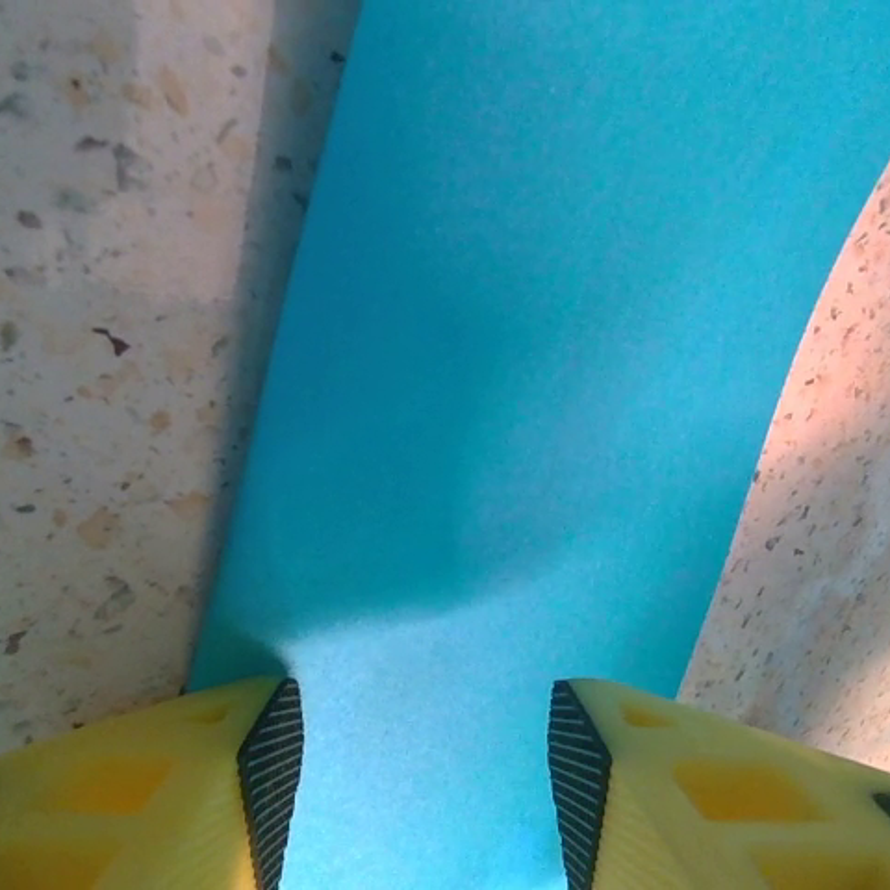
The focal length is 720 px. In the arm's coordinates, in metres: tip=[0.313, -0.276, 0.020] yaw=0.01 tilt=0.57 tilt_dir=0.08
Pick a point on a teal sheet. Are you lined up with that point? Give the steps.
Teal sheet: pixel (584, 208)
Spot straight below the gripper: (389, 668)
Gap right in the picture ≈ 0.029 m
Gap up in the picture ≈ 0.059 m
Picture right, in the arm's axes = (cos(yaw), sin(yaw)) = (cos(0.01), sin(0.01)) = (1.000, 0.010)
Picture up, in the arm's axes = (-sin(yaw), cos(yaw)) = (-0.010, 1.000)
Move = gap right × picture right + gap up × picture up = 0.029 × (1.000, 0.010) + 0.059 × (-0.010, 1.000) = (0.028, 0.059) m
New position = tip + move = (0.313, -0.276) + (0.028, 0.059) = (0.341, -0.217) m
Length of the move = √(0.028² + 0.059²) = 0.065 m
Lined up (within 0.02 m)? 0.065 ≥ 0.02, so no
